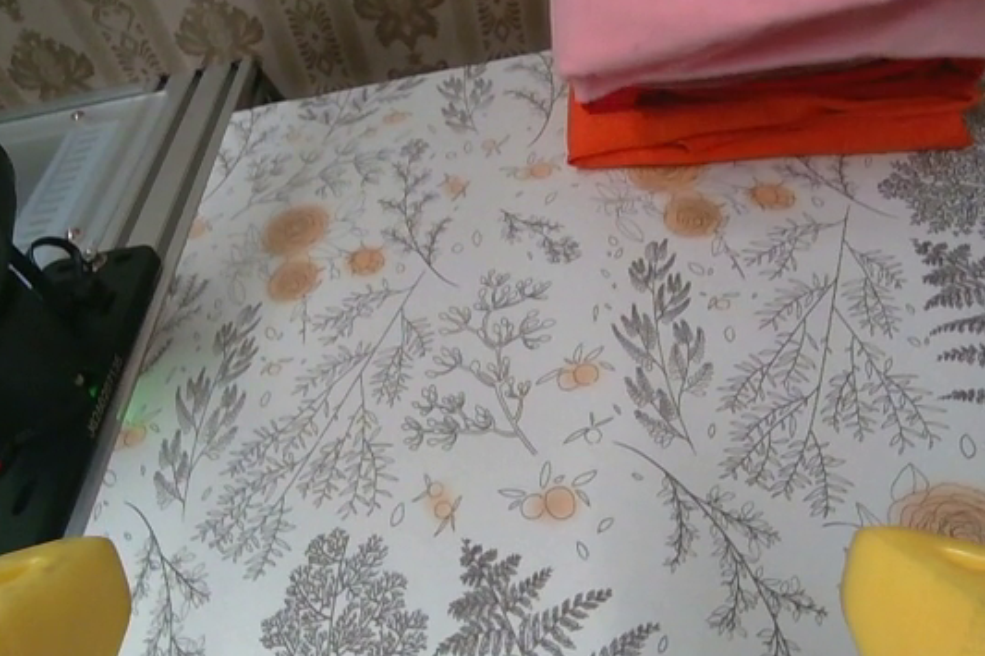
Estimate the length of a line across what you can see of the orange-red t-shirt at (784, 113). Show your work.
True span ≈ 19.1 cm
Endpoints: (568, 127), (977, 101)
Span in pixels = √((977 - 568)² + (127 - 101)²) = 410 px
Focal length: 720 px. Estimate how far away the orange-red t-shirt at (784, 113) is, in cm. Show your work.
Distance = focal length · true span / span in pixels = 720 · 19.1 / 410 = 33.5 cm
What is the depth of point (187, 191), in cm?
44.8
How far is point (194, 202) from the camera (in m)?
0.439
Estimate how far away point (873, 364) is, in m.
0.274
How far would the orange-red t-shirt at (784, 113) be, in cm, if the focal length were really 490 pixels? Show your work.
Distance = focal length · true span / span in pixels = 490 · 19.1 / 410 = 22.8 cm
